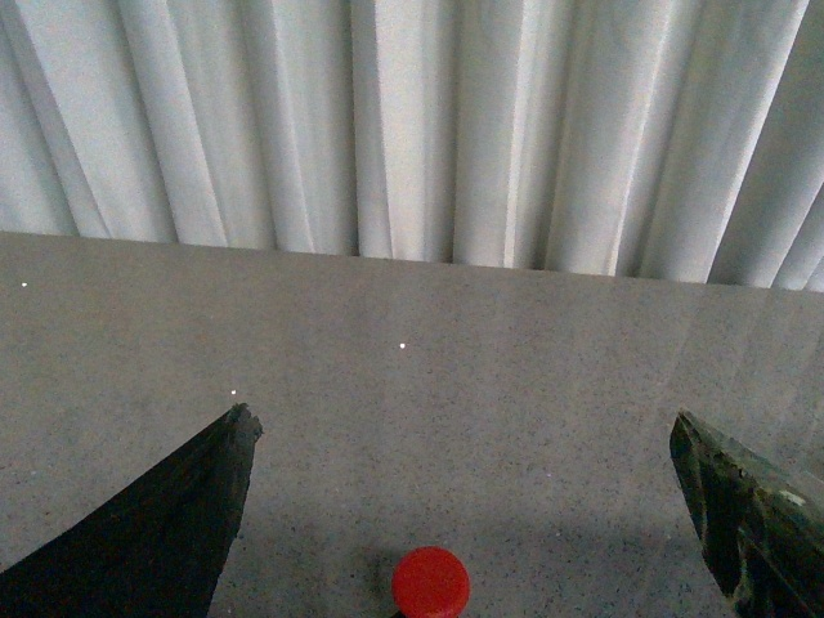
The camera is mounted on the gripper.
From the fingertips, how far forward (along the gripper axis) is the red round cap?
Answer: Only counting the approach direction, the red round cap is forward of the fingertip plane by 2.8 in.
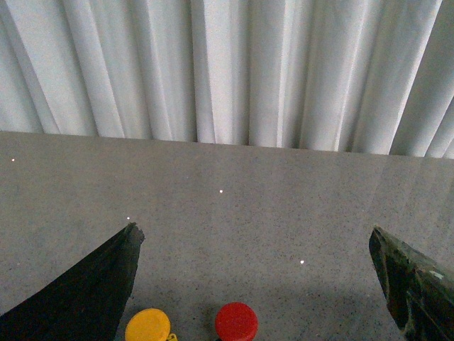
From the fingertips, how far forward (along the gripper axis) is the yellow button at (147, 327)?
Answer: Only counting the approach direction, the yellow button at (147, 327) is forward of the fingertip plane by 2.6 in.
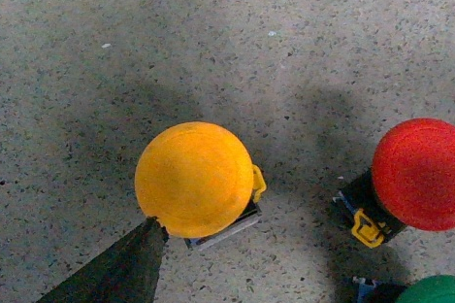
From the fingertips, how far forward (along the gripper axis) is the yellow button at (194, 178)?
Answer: Only counting the approach direction, the yellow button at (194, 178) is forward of the fingertip plane by 0.8 in.
